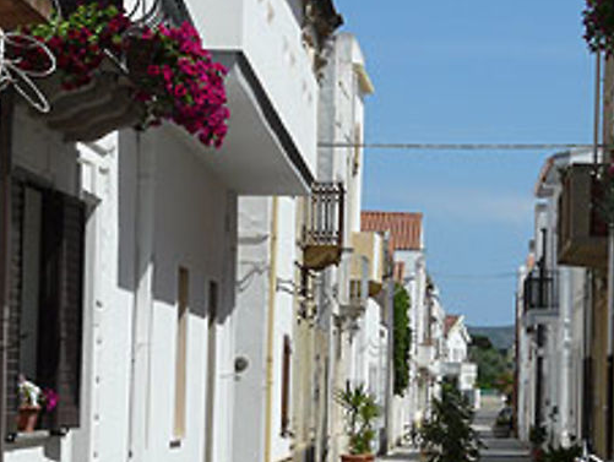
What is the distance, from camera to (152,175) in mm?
15785

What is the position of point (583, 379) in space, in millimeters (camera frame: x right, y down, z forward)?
(5716, 3058, 39467)

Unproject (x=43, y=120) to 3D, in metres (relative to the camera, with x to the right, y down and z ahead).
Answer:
(-1.59, -0.67, 11.75)

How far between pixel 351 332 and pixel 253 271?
19323 millimetres

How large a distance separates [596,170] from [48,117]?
1998cm

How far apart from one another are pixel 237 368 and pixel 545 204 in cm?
3944

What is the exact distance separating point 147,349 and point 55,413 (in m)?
3.53

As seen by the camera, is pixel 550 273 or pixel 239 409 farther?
pixel 550 273

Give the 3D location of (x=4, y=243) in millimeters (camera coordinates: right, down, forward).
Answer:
(-1684, 70, 10792)

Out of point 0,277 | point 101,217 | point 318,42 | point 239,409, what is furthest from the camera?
point 318,42

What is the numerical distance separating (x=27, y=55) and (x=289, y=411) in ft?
63.3

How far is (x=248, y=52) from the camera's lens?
15389 mm

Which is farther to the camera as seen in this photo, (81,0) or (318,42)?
(318,42)

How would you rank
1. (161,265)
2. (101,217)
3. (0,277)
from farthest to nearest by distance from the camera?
(161,265)
(101,217)
(0,277)

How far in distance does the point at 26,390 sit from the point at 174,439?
20.1 ft

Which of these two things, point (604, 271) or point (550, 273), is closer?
point (604, 271)

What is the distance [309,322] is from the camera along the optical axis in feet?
110

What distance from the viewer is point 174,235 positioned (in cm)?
1749

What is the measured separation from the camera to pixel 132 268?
607 inches

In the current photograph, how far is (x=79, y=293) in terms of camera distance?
13.3 meters

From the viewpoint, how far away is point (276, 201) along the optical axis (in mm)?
25599

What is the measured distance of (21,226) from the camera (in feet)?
38.7

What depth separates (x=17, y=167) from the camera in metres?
11.2
